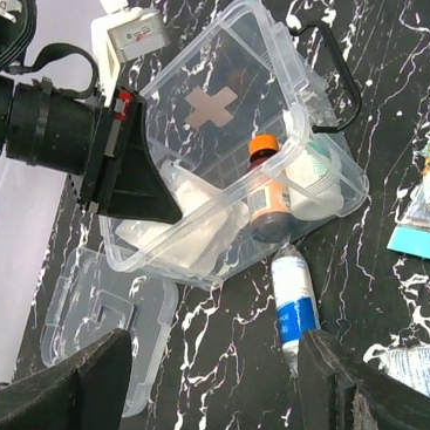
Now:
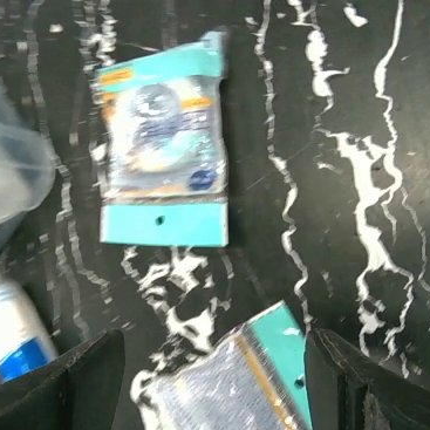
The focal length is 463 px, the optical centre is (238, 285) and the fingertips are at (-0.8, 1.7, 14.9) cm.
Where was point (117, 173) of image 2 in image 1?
[414, 209]
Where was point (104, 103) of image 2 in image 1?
[423, 164]
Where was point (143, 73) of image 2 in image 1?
out of view
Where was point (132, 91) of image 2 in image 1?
out of view
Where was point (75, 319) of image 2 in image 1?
[340, 295]
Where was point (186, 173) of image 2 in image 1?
out of view
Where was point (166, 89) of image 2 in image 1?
out of view
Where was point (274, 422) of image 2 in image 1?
out of view
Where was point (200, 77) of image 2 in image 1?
out of view
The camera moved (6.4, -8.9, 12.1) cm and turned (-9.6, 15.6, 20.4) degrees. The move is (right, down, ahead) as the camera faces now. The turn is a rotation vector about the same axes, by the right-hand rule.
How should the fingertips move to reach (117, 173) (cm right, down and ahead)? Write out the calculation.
In image 1: (414, 209)
Lens distortion: small
Without the rotation = (414, 209) rotated by (9.6, -15.6, -20.4) degrees = (237, 99)
Shift in x = 237 - 117 = 120 px
Pixels from centre = 237 - 238 = -1 px
Depth = (focal length * move right - pixels from centre * move ahead) / shift = (463 * 6.4 - (-1) * 12.1) / 120 = (2963.2 - (-12.1)) / 120 = 2975.3 / 120 = 24.8 cm
Right of the camera = (x - centre x) * depth / focal length = (117 - 238) * 24.8 / 463 = -6.5 cm
Down from the camera = (y - centre y) * depth / focal length = (173 - 285) * 24.8 / 463 = -6.0 cm
Offset = (right, down, depth) - fingertips = (-6.5, -6.0, 24.8) - (-0.8, 1.7, 14.9) = (-5.7, -7.7, 9.9) cm
Between the fingers? no
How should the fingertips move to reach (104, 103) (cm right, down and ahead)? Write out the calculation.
In image 1: (423, 164)
Lens distortion: small
Without the rotation = (423, 164) rotated by (9.6, -15.6, -20.4) degrees = (231, 50)
Shift in x = 231 - 104 = 127 px
Pixels from centre = 231 - 238 = -7 px
Depth = (focal length * move right - pixels from centre * move ahead) / shift = (463 * 6.4 - (-7) * 12.1) / 127 = (2963.2 - (-84.7)) / 127 = 3047.9 / 127 = 24.0 cm
Right of the camera = (x - centre x) * depth / focal length = (104 - 238) * 24.0 / 463 = -6.9 cm
Down from the camera = (y - centre y) * depth / focal length = (103 - 285) * 24.0 / 463 = -9.4 cm
Offset = (right, down, depth) - fingertips = (-6.9, -9.4, 24.0) - (-0.8, 1.7, 14.9) = (-6.1, -11.1, 9.1) cm
Between the fingers? no
